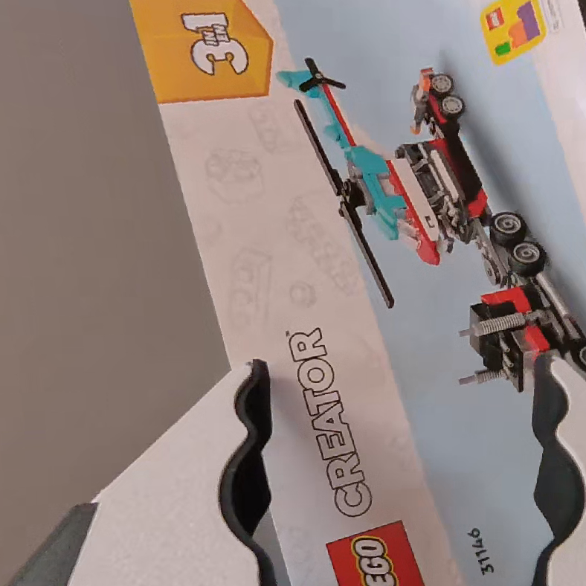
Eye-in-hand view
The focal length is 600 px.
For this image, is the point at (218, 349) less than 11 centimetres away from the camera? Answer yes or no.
No.
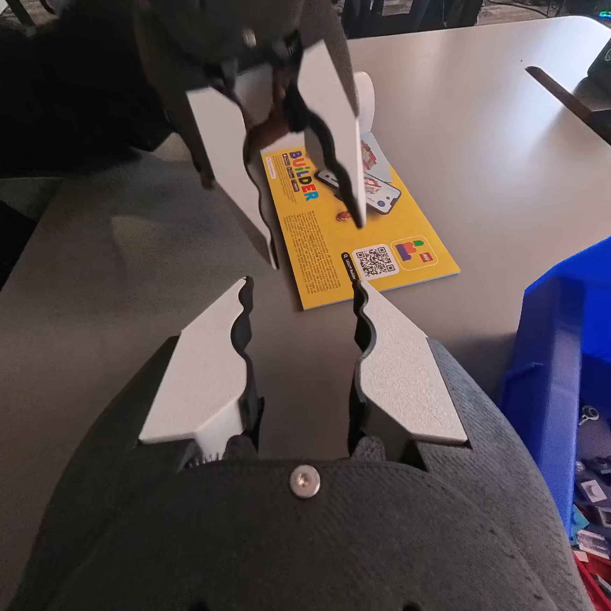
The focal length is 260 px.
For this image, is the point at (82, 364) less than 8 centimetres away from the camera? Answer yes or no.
No.
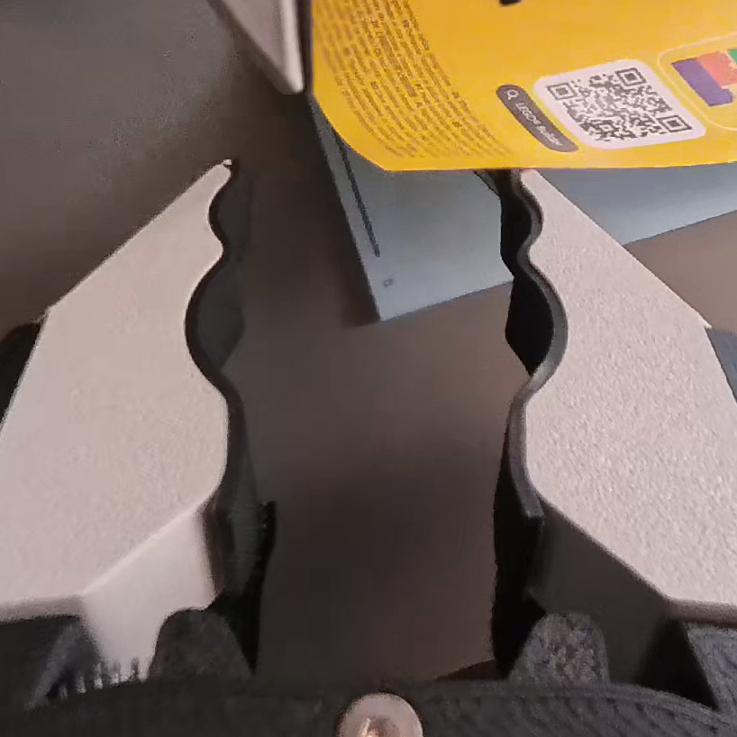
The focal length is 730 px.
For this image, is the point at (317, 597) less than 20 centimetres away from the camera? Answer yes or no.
Yes.
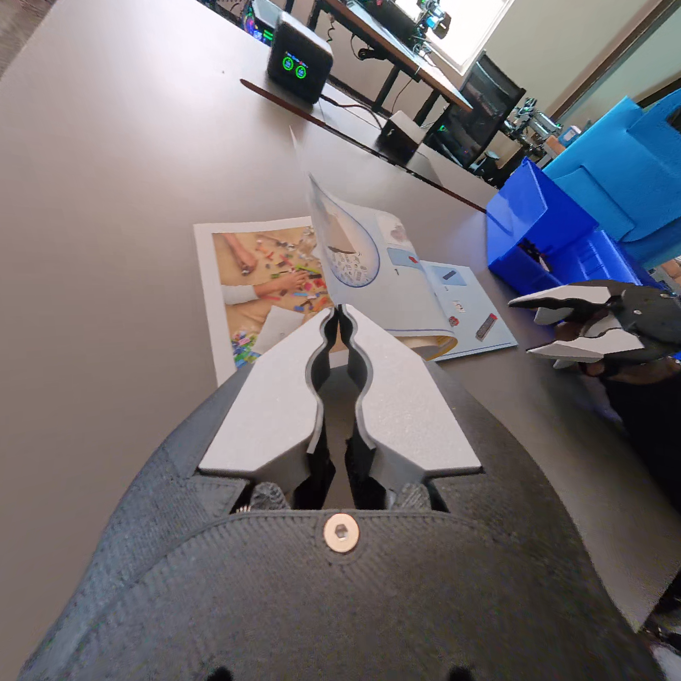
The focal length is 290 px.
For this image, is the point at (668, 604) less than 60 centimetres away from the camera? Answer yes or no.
Yes.
